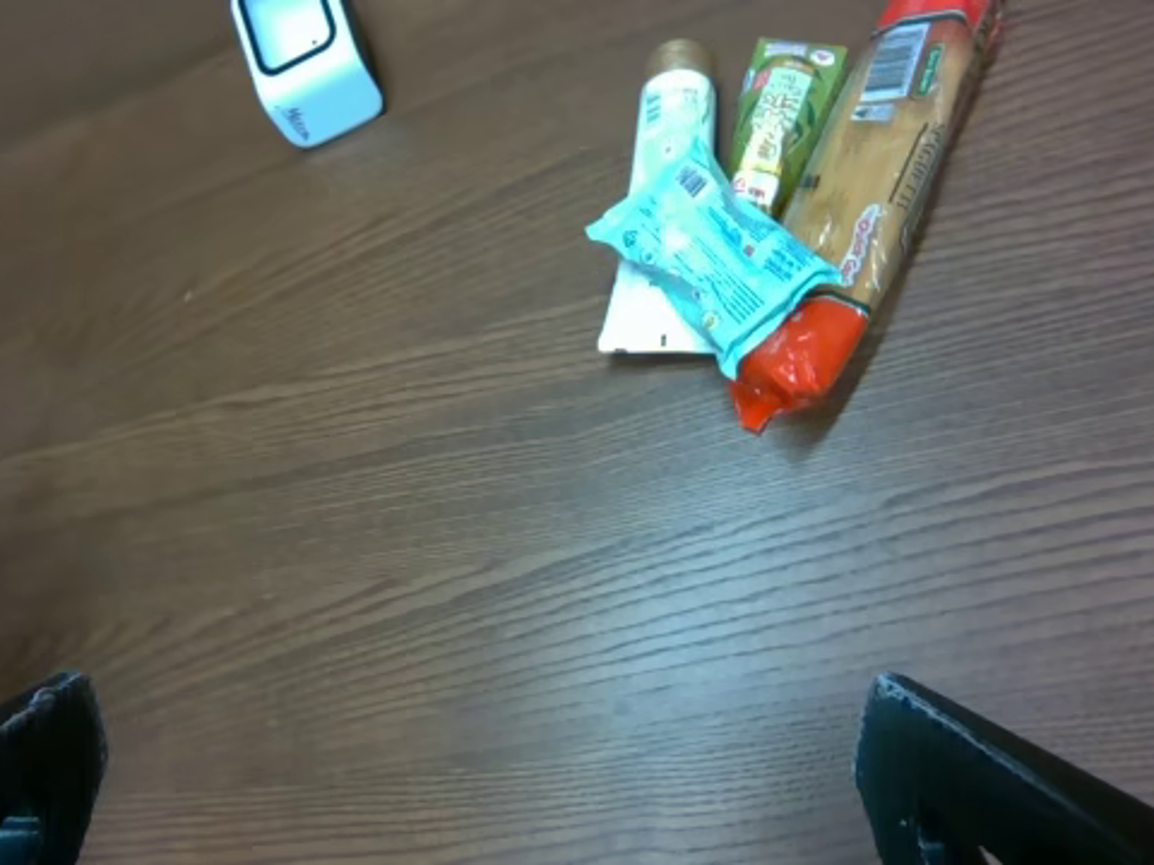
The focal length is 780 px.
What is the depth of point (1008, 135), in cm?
45.1
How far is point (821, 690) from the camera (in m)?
0.400
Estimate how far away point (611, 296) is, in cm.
51.4
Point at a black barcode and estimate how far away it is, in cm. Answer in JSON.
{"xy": [893, 73], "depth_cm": 43.9}
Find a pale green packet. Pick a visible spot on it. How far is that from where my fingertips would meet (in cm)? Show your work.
Where the fingertips would meet: at (474, 715), depth: about 9.5 cm
Pale green packet: at (683, 229), depth: about 43.8 cm
Forward = object depth - fingertip depth = 43.8 - 9.5 = 34.3 cm
Right of the fingertips: about 11.7 cm
Down from the fingertips: about -14.7 cm
Straight-line distance = sqrt(forward^2 + right^2 + down^2) = sqrt(34.3^2 + 11.7^2 + (-14.7)^2) = 39.1 cm
